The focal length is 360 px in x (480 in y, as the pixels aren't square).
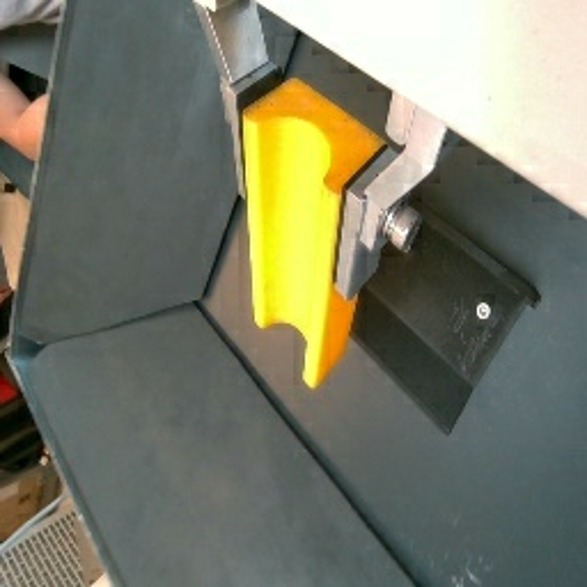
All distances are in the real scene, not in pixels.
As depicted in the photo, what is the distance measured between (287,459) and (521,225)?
0.275 metres

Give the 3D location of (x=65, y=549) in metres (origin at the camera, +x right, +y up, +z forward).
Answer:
(-0.685, -0.594, 1.096)

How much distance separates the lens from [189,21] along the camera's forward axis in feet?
1.162

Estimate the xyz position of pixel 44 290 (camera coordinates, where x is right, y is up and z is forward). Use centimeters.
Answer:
(-30.2, 0.3, 44.2)

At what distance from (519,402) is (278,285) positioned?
0.231 m

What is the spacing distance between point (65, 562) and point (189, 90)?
117.9 centimetres

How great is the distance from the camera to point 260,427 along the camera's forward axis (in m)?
0.401

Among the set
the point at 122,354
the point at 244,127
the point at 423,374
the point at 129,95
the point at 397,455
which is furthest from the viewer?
the point at 122,354

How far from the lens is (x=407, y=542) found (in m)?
0.344

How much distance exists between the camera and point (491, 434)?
300 millimetres

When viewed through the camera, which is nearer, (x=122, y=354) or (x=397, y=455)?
(x=397, y=455)

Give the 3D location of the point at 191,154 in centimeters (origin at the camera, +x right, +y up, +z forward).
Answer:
(-10.7, 11.6, 39.9)

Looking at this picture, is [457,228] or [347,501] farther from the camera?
[347,501]

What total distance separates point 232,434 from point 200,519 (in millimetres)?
71

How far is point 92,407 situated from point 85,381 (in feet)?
0.096

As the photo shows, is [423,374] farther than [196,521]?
No

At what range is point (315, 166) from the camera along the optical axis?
13.1cm

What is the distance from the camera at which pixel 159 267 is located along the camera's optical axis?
443 millimetres

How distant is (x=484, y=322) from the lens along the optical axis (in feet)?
0.957

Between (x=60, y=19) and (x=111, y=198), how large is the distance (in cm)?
13.7

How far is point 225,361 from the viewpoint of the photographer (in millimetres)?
437

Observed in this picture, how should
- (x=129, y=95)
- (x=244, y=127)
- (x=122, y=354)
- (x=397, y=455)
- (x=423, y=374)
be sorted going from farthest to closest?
(x=122, y=354) → (x=129, y=95) → (x=397, y=455) → (x=423, y=374) → (x=244, y=127)

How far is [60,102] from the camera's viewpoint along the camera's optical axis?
1.224 ft
